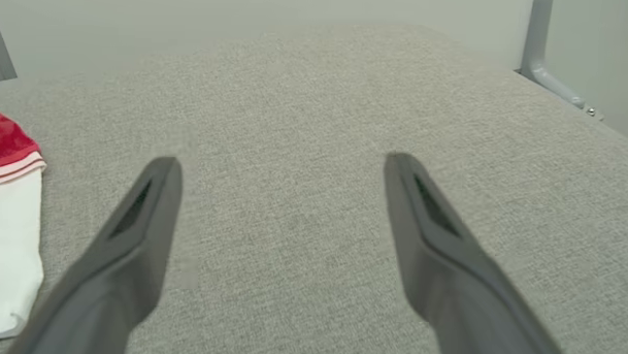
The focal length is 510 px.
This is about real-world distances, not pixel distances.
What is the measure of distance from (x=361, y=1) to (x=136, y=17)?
1.255 feet

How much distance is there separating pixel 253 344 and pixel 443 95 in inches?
10.00

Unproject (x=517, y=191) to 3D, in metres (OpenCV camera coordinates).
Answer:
(0.118, 0.008, 0.315)

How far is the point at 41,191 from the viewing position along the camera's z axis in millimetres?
306

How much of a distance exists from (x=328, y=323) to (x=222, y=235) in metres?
0.076

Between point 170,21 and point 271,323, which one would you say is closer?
point 271,323

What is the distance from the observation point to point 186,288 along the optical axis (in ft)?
0.829

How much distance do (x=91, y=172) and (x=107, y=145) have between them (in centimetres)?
3.1

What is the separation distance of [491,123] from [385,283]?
169 mm

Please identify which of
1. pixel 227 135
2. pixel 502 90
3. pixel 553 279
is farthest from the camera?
pixel 502 90

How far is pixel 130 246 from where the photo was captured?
8.2 cm

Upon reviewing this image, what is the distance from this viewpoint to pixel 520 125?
0.371 m

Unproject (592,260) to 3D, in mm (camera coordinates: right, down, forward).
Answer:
(140, 42, 276)

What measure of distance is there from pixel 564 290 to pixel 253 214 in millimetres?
161

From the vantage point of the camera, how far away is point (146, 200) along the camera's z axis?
93 millimetres

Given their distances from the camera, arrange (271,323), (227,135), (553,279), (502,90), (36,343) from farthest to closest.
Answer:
1. (502,90)
2. (227,135)
3. (553,279)
4. (271,323)
5. (36,343)

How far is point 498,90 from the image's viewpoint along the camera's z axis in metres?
0.421

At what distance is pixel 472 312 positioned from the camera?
76 millimetres

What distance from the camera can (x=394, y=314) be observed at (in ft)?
0.813

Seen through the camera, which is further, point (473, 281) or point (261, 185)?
point (261, 185)

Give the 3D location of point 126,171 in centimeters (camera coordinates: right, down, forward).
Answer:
(-12.1, -0.3, 32.0)

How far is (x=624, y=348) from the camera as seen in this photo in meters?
0.242

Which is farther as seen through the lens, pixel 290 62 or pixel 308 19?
pixel 308 19
